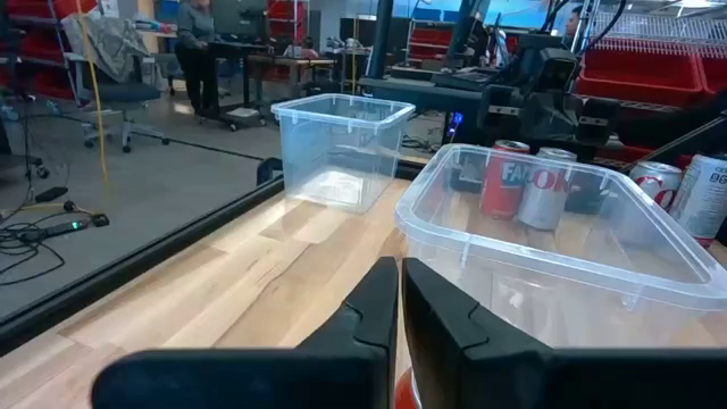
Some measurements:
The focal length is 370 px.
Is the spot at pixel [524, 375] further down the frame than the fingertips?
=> yes
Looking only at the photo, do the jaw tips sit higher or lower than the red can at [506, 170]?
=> lower
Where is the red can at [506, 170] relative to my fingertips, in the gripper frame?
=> 14.4 cm right / 4.5 cm down / 30.4 cm forward
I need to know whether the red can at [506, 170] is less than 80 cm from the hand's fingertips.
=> yes
